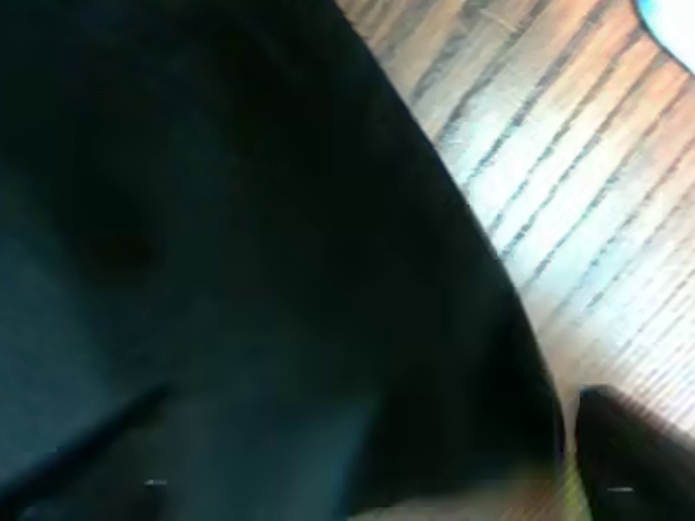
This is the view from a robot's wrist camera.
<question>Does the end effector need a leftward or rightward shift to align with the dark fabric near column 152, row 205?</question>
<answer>Left</answer>
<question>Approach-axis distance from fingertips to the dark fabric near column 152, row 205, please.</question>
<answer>Approximately 2.8 cm</answer>
